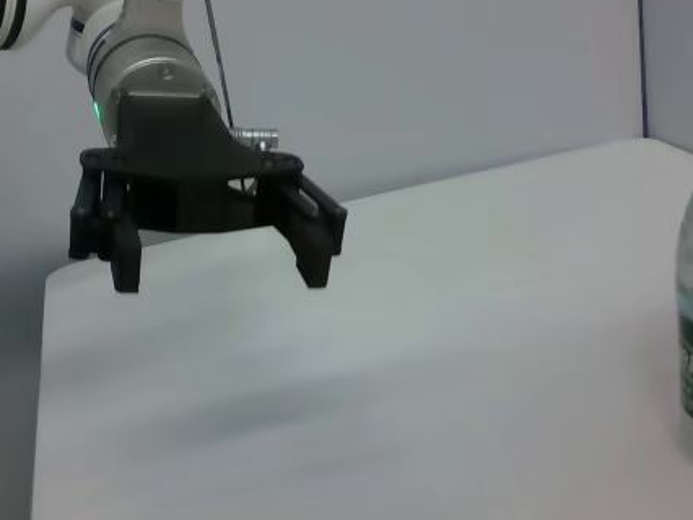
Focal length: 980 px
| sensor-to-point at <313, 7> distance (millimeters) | 873 |
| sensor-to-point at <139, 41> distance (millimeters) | 498 |
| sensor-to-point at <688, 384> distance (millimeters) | 491 |
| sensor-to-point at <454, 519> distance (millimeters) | 487 |
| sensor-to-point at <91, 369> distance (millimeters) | 683 |
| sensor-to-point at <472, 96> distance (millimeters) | 939 |
